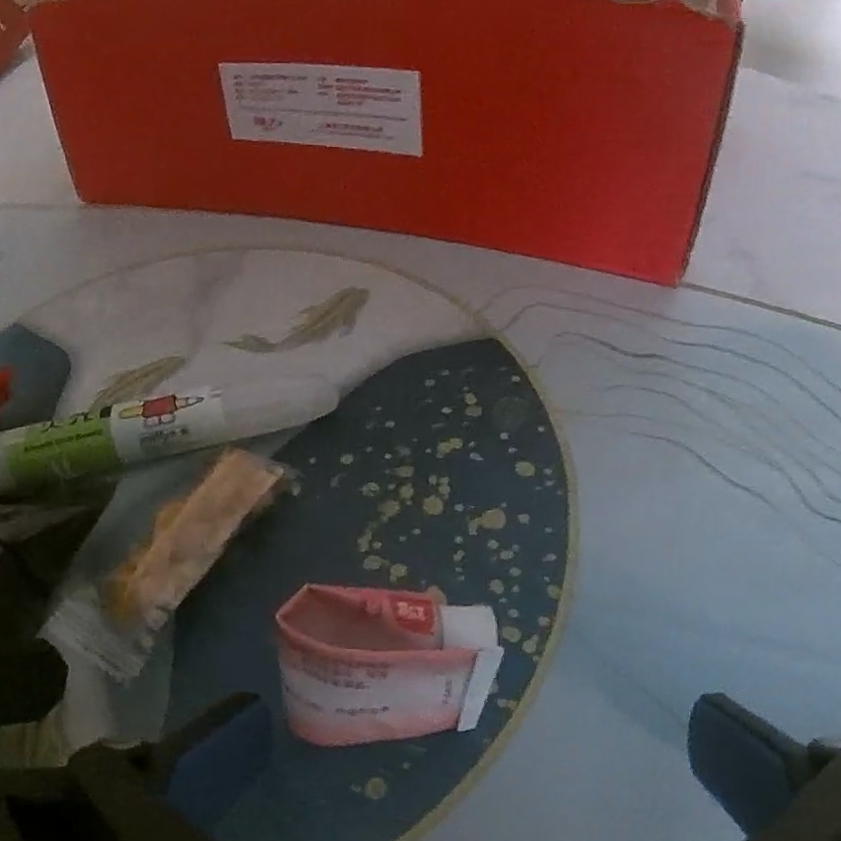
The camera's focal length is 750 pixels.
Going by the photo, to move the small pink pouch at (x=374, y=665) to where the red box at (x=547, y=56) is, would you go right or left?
Right
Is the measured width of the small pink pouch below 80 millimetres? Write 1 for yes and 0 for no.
1
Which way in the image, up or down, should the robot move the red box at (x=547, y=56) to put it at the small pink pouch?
Down
